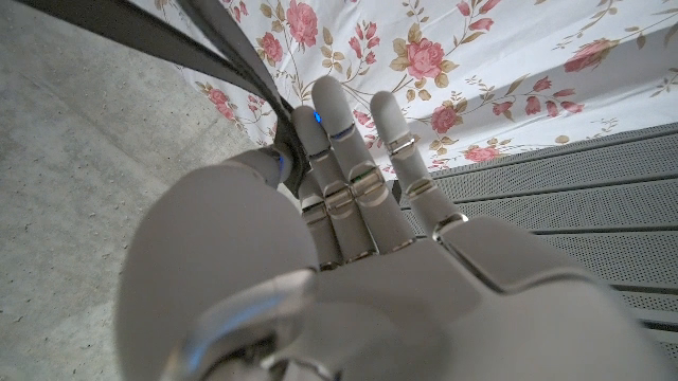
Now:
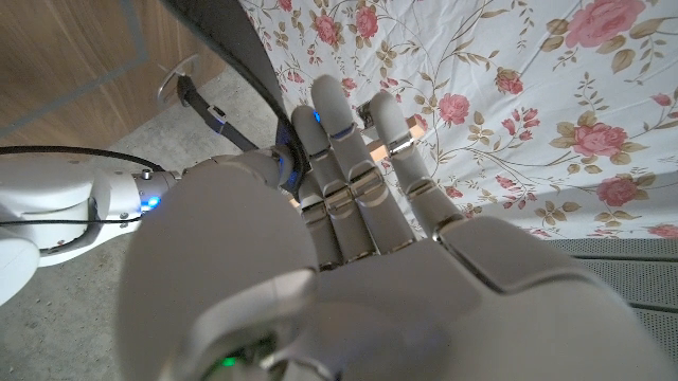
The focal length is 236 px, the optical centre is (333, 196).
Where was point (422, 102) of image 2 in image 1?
[269, 13]
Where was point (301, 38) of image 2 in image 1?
out of view
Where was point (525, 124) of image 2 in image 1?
[368, 43]
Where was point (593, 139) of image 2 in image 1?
[421, 58]
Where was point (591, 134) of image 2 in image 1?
[419, 53]
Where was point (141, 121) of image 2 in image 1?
out of view
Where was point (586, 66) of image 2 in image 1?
out of view
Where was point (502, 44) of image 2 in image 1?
out of view
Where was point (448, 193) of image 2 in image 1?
hidden
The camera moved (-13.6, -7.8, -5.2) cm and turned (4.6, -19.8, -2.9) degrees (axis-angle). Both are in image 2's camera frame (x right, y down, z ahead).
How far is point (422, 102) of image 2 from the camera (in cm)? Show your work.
Same point in image 1: (269, 13)
Lens distortion: small, but non-square pixels can throw off triangulation
Estimated depth ≈ 50.4 cm
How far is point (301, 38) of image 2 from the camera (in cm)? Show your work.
Same point in image 1: out of view, so can't triangulate
Estimated depth ≈ 57.8 cm
